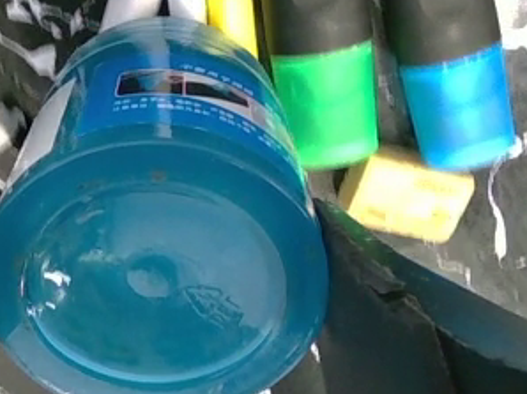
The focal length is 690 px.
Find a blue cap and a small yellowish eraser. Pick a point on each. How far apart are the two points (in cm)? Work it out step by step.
Blue cap: pixel (458, 101), depth ≈ 18.2 cm
Small yellowish eraser: pixel (397, 195), depth ≈ 19.9 cm
Offset across the image ≈ 2.9 cm
Depth offset = 19.9 − 18.2 = 1.7 cm
Straight-line distance = √(offset across the image² + depth offset²) = √(2.9² + 1.7²) = 3.4 cm
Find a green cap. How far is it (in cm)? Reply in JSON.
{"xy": [326, 89], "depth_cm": 18.1}
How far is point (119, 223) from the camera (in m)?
0.117
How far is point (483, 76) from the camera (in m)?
0.179
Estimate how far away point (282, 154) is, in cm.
12.6
